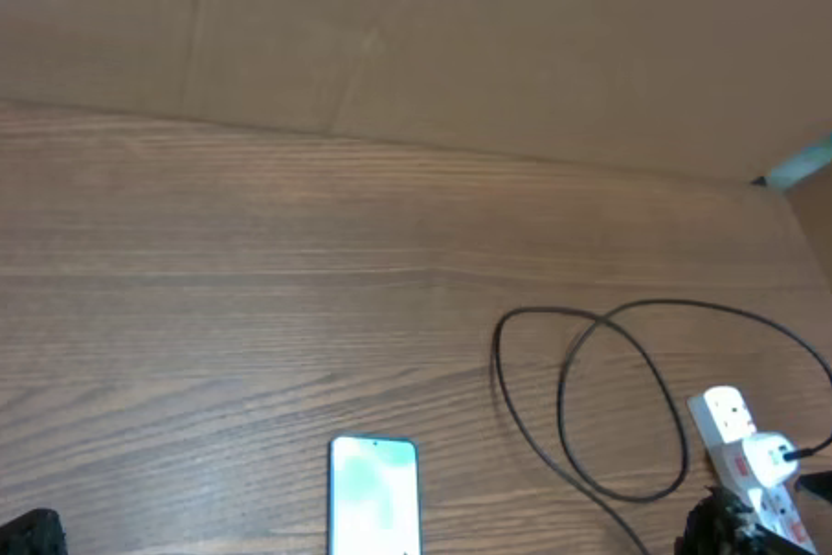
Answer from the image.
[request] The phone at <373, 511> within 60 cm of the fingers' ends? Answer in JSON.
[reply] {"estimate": true}
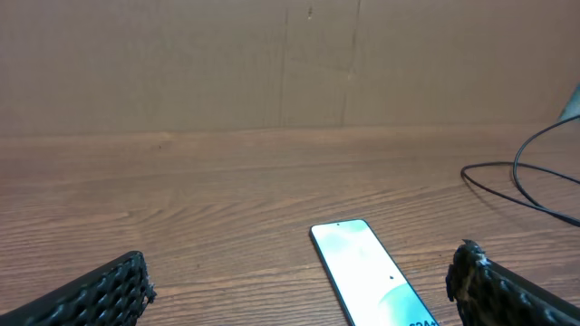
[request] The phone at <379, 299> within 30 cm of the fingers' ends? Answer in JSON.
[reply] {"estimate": true}
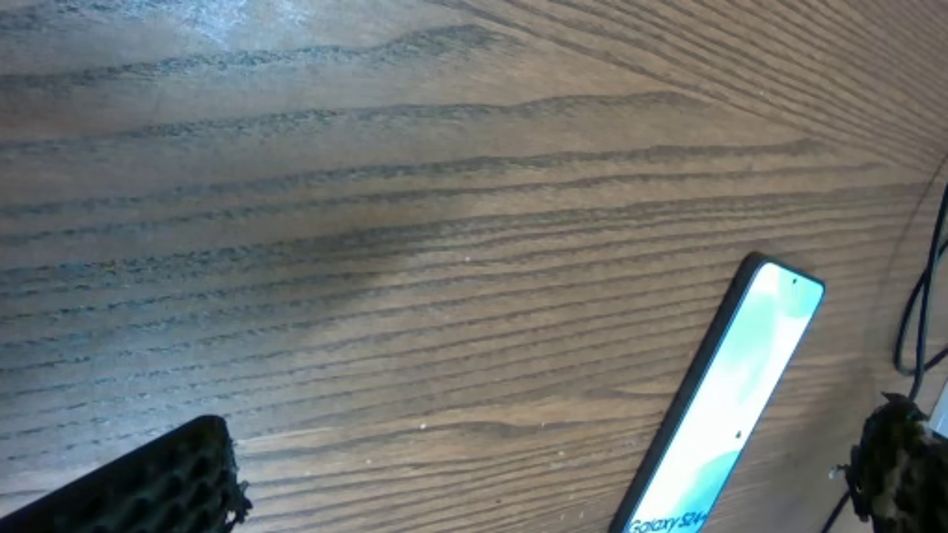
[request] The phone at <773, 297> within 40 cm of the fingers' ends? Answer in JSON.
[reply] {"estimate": true}
